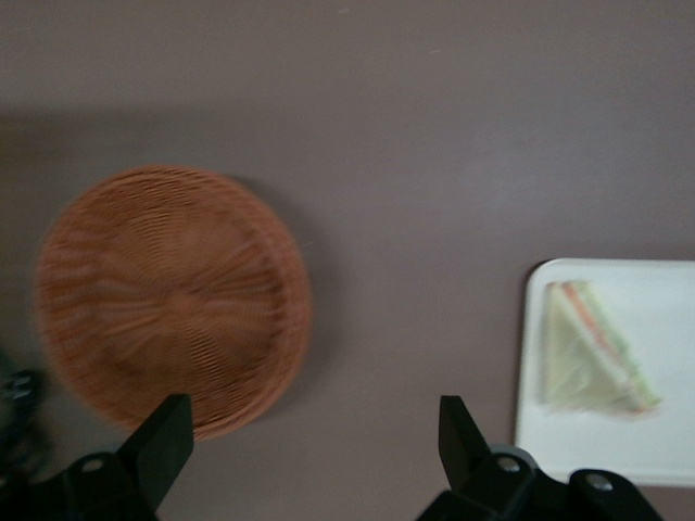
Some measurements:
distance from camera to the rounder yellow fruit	can't see any rounder yellow fruit
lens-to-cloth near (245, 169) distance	not in frame
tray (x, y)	(653, 456)
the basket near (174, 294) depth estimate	47.9 cm
